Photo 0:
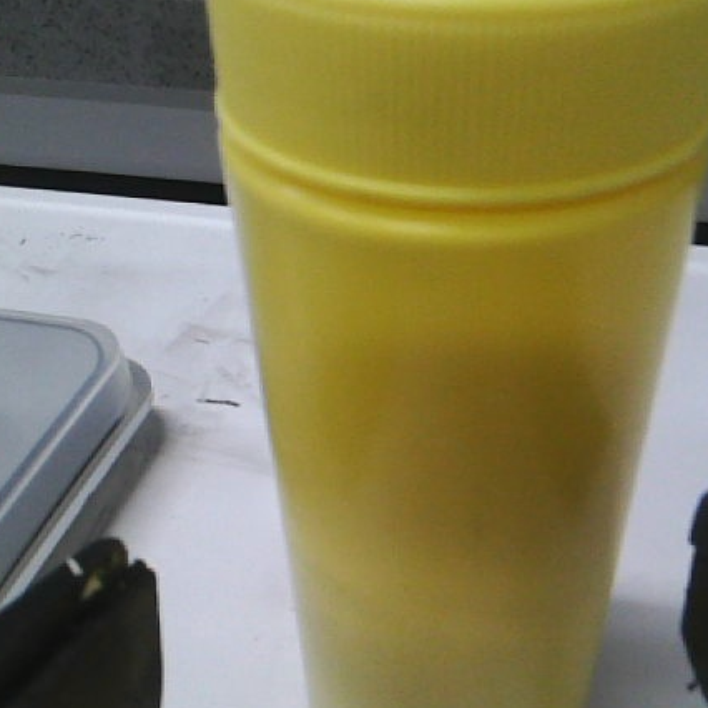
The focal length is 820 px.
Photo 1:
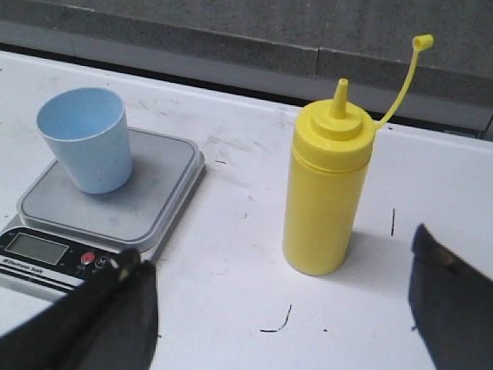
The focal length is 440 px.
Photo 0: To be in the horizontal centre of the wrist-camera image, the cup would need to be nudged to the left.
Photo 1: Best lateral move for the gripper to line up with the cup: left.
